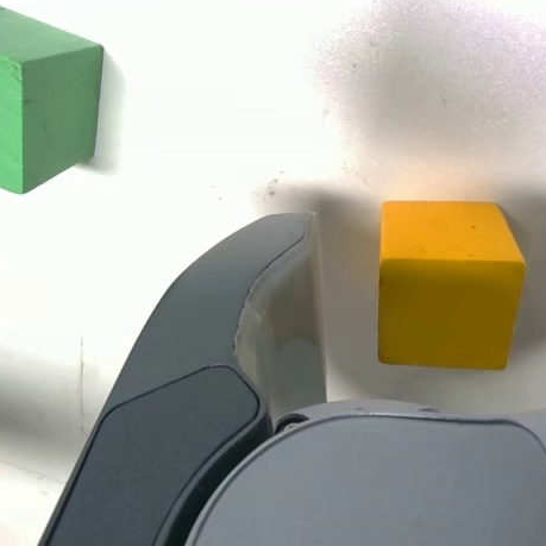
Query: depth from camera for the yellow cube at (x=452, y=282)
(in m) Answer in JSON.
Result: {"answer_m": 0.118}
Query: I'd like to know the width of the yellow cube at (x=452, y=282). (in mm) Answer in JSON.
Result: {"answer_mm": 36}
